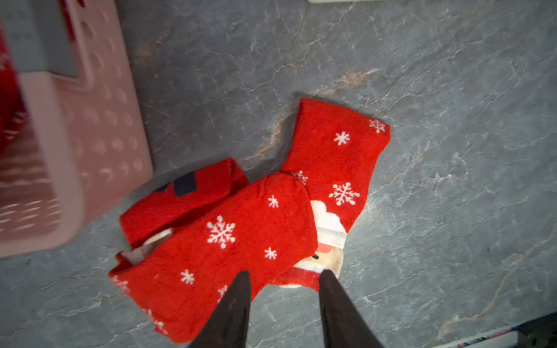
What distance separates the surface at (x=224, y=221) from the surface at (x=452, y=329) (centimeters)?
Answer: 29.3
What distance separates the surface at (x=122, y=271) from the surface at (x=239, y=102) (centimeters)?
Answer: 14.9
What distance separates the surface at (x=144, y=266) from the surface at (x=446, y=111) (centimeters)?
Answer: 28.0
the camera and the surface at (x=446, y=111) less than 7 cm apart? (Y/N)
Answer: N
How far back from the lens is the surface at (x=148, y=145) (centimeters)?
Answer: 16.0
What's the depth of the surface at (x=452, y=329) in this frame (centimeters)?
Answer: 23.0
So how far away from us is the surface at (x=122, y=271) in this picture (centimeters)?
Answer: 14.5
